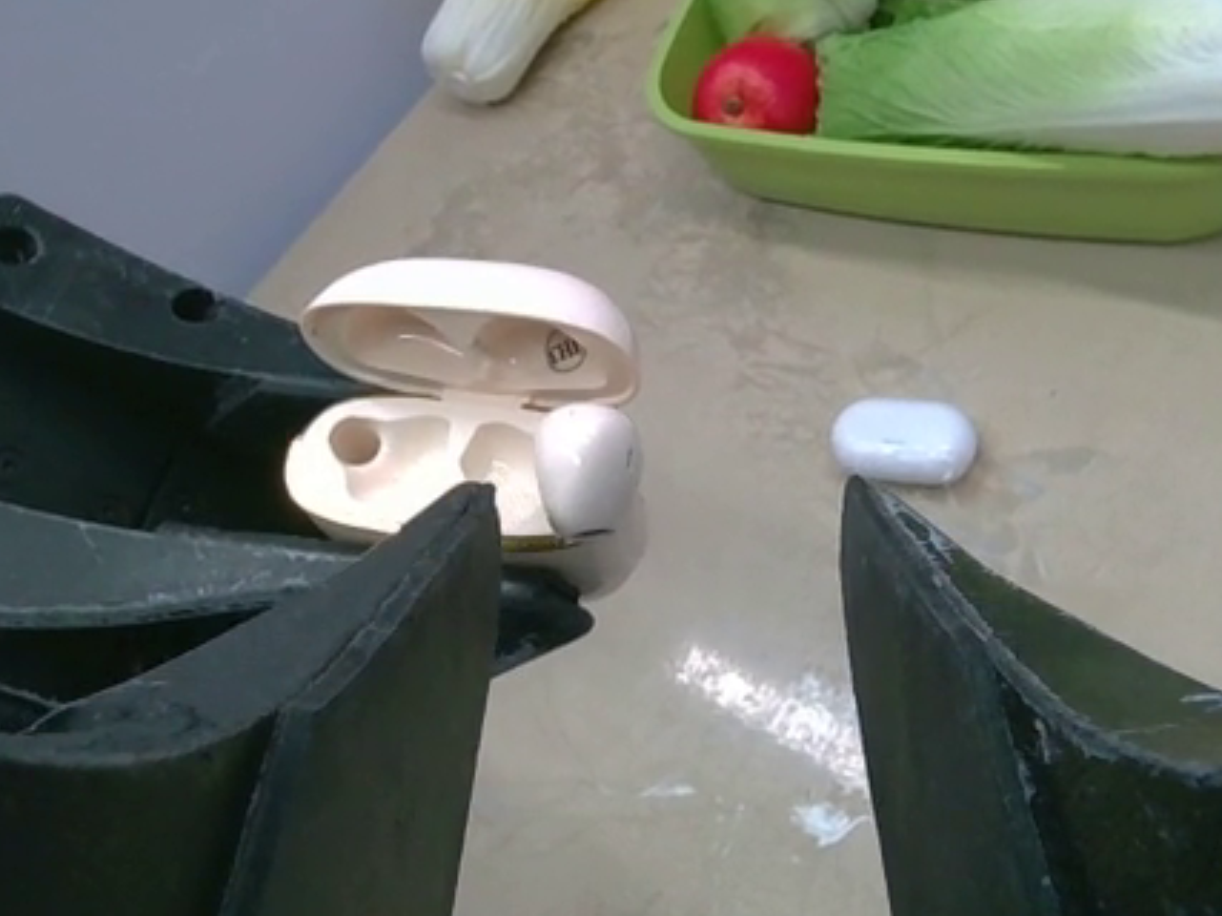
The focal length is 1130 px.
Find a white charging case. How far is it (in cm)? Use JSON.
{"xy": [476, 344], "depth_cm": 16.7}
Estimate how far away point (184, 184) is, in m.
0.78
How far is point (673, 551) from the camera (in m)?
0.55
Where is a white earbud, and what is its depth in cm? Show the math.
Location: (585, 450)
Edge pixels: (588, 405), (588, 533)
Apparent span = 533 - 405 = 128 px
True span: about 1.8 cm
Distance = focal length * true span / apparent span = 1130 * 1.8 / 128 = 15.9 cm
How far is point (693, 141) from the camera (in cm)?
61.4
